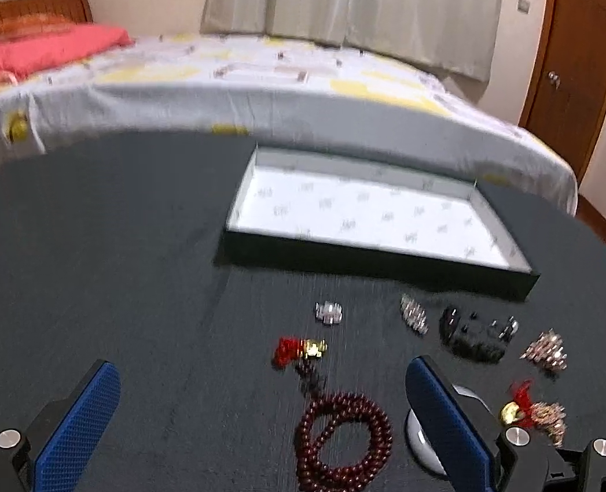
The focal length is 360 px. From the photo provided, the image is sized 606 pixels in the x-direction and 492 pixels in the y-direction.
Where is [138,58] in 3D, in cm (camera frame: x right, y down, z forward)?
(-54.5, -66.2, 100.6)

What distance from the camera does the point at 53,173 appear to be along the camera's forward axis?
0.43 m

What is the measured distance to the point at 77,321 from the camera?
233 mm

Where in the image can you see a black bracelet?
[469, 333]

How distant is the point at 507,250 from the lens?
392mm

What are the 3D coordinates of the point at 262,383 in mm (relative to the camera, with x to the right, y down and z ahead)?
(-26, 92, 224)

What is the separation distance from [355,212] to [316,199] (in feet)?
0.17

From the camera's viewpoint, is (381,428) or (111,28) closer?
(381,428)

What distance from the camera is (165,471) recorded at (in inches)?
6.34

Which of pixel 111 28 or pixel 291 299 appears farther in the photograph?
pixel 111 28

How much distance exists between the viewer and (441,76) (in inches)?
73.33

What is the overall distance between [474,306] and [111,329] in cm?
32.3

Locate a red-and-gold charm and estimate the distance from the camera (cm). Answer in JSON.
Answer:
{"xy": [299, 349], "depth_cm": 24.6}

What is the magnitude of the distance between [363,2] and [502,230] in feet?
5.88

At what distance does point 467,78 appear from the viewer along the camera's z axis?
1862 millimetres

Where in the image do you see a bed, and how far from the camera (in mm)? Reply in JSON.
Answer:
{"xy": [236, 91], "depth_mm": 651}

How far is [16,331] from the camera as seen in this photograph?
0.684ft

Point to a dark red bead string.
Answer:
[342,446]

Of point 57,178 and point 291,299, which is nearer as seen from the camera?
point 291,299

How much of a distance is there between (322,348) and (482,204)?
35.3 cm

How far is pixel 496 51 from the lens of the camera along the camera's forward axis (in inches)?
68.28
